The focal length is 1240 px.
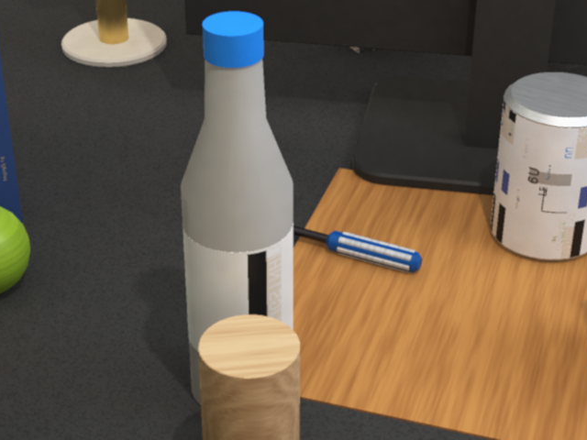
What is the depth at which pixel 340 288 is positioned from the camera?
82.0 centimetres

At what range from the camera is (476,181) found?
91.7 centimetres

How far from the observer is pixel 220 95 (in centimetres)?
61.9

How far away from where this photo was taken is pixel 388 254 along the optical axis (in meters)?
0.83

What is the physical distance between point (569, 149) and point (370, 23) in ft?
0.72

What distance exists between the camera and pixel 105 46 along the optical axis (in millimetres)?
1123

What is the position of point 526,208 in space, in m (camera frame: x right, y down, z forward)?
(0.154, -0.008, 0.826)

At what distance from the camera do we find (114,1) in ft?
3.62

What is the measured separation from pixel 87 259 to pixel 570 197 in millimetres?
326

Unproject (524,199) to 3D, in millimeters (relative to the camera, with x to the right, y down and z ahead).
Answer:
(152, -14, 824)

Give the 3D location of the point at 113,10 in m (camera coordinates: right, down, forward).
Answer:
(-0.161, -0.187, 1.109)

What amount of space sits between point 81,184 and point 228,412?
0.36m

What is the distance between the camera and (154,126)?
1.01 meters

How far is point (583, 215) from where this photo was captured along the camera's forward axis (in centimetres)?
82.6

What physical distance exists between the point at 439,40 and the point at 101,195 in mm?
281

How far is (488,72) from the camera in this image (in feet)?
3.03
